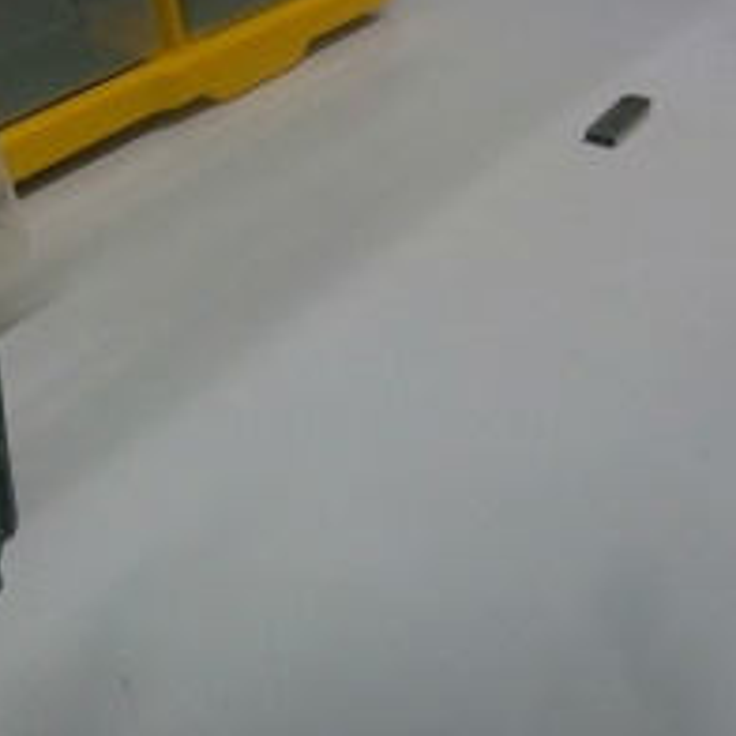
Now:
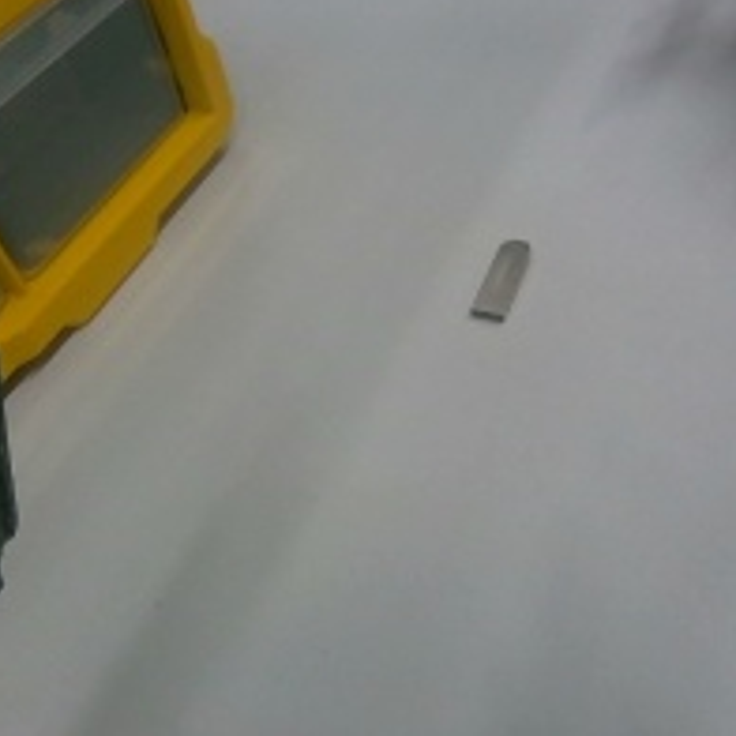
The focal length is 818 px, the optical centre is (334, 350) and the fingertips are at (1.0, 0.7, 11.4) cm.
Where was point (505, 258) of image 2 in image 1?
[626, 104]
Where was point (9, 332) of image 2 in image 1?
[160, 70]
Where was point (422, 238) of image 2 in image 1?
[549, 88]
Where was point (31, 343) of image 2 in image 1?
[175, 90]
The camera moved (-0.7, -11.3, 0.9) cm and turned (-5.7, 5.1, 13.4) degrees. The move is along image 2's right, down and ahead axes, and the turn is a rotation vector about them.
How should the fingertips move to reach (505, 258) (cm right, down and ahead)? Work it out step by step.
Same point in image 1: (626, 104)
Lens distortion: small
With the camera's turn undone = (626, 104) rotated by (5.7, -5.1, -13.4) degrees = (482, -34)
Shift in y = -34 - 258 = -292 px
Pixels from centre = -34 - 350 = -384 px
Depth = (focal length × move down - pixels from centre × move ahead) / shift = (818 × (-11.3) - (-384) × 0.9) / (-292) = (-9243.4 - (-345.6)) / (-292) = -8897.8 / (-292) = 30.5 cm
Right of the camera = (x - centre x) × depth / focal length = (505 - 334) × 30.5 / 818 = 6.4 cm
Down from the camera = (y - centre y) × depth / focal length = (258 - 350) × 30.5 / 818 = -3.4 cm
From the fingertips = (right, down, depth) - fingertips = (6.4, -3.4, 30.5) - (1.0, 0.7, 11.4) = (5.4, -4.1, 19.1) cm
If I closed now, would that point be between the fingertips? no
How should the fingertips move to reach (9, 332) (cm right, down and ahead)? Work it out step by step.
Same point in image 1: (160, 70)
Lens distortion: small
With the camera's turn undone = (160, 70) rotated by (5.7, -5.1, -13.4) degrees = (0, 28)
Shift in y = 28 - 332 = -304 px
Pixels from centre = 28 - 350 = -322 px
Depth = (focal length × move down - pixels from centre × move ahead) / shift = (818 × (-11.3) - (-322) × 0.9) / (-304) = (-9243.4 - (-289.8)) / (-304) = -8953.6 / (-304) = 29.5 cm
Right of the camera = (x - centre x) × depth / focal length = (9 - 334) × 29.5 / 818 = -11.7 cm
Down from the camera = (y - centre y) × depth / focal length = (332 - 350) × 29.5 / 818 = -0.6 cm
From the fingertips = (right, down, depth) - fingertips = (-11.7, -0.6, 29.5) - (1.0, 0.7, 11.4) = (-12.7, -1.3, 18.1) cm
If I closed now, would that point be between the fingertips? no
